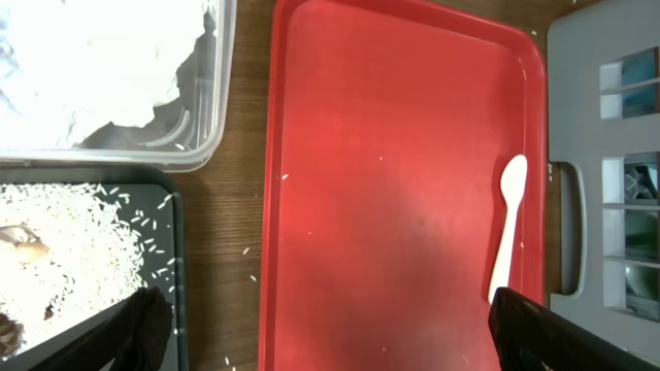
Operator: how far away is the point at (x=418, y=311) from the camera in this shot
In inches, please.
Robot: 12.4 inches
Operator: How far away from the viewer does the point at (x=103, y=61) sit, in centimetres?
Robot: 20.1 centimetres
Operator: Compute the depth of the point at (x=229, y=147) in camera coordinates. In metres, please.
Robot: 0.261 metres
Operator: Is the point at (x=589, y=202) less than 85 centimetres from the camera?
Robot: yes
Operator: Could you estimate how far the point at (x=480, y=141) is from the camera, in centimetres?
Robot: 34.5 centimetres
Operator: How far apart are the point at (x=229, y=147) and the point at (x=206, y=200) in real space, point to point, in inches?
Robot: 1.7 inches
